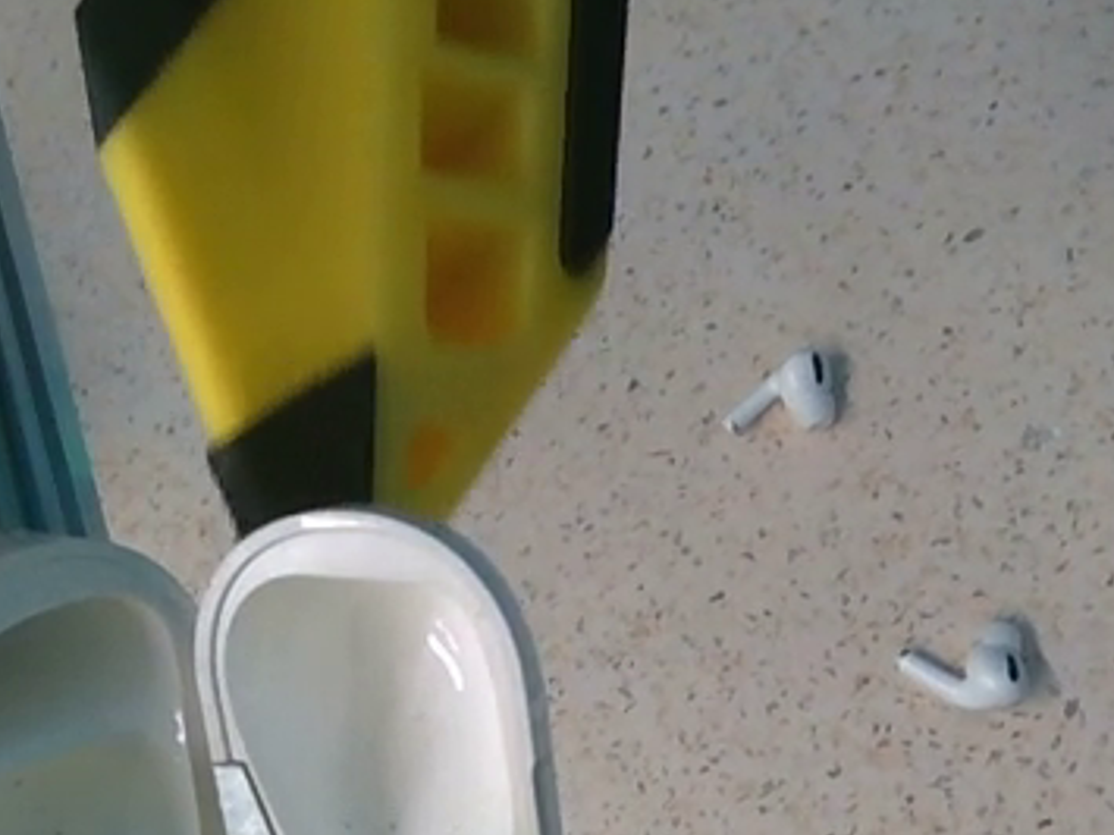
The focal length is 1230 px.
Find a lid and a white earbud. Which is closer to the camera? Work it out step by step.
Lid: at (368, 670), depth ≈ 9.1 cm
White earbud: at (1002, 670), depth ≈ 30.1 cm
Compare the depths: 9.1 < 30.1
Closer: lid
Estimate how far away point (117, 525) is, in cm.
43.7
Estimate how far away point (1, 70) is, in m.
0.527
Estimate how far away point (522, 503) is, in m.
0.378
